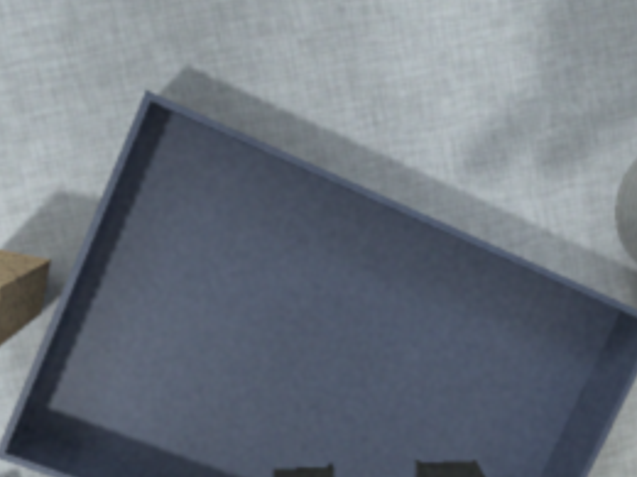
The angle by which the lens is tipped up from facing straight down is 10 degrees.
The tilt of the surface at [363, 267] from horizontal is 0 degrees.
